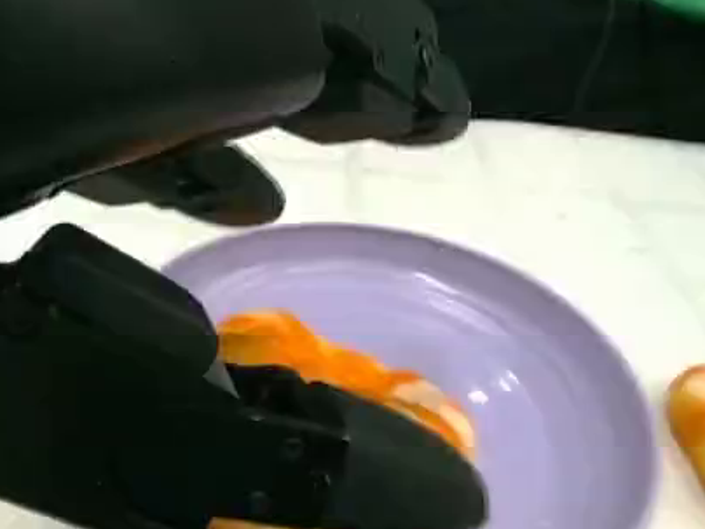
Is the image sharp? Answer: No, the image is rather soft and blurry.
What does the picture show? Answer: It shows a black gripper over a purple plate that holds an orange, food-like item.
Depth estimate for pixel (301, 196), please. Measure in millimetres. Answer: 401 mm.
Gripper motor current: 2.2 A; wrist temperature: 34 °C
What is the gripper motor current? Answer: The gripper motor current is 2.2 A.
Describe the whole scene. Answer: A black robotic gripper reaches in from the left over a round purple plate on a white surface. An orange, food-like item lies on the plate, partly hidden by the gripper, and another orange-brown item is cut off at the right edge. The background at the top is dark, with a bit of green in the corner.
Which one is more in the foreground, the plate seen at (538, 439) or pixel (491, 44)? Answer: The plate seen at (538, 439).
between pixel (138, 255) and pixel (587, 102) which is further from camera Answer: Pixel (587, 102).
